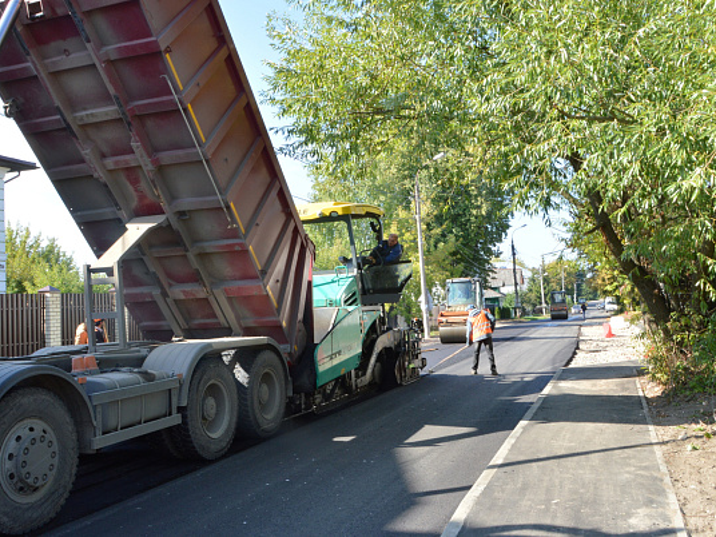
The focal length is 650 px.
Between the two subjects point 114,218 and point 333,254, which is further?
point 333,254

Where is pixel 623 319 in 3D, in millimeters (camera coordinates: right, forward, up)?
(11584, 28043, -2247)

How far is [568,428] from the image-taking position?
789cm

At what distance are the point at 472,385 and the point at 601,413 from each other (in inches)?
152

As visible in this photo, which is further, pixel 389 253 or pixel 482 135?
pixel 389 253

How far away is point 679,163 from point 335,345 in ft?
17.0

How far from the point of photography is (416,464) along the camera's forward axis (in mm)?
6519

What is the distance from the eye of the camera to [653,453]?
6549mm

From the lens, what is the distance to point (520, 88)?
25.3 feet

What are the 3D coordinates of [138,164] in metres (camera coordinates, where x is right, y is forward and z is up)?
(-2.24, 6.73, 1.06)

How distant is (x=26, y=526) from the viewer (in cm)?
472

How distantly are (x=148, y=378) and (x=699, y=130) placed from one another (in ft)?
18.3

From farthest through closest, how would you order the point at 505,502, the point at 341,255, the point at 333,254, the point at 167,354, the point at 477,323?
the point at 333,254
the point at 477,323
the point at 341,255
the point at 167,354
the point at 505,502

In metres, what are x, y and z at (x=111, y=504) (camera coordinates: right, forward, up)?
(-2.07, 5.53, -1.98)

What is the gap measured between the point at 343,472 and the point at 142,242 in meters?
3.38

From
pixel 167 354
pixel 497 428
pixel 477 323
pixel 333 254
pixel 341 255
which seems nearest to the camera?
pixel 167 354

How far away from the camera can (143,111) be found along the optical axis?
638cm

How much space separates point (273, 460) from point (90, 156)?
144 inches

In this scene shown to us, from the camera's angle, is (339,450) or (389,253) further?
(389,253)

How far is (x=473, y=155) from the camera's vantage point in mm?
11142

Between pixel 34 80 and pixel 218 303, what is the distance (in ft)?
9.98

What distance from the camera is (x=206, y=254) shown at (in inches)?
295

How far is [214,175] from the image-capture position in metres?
6.77
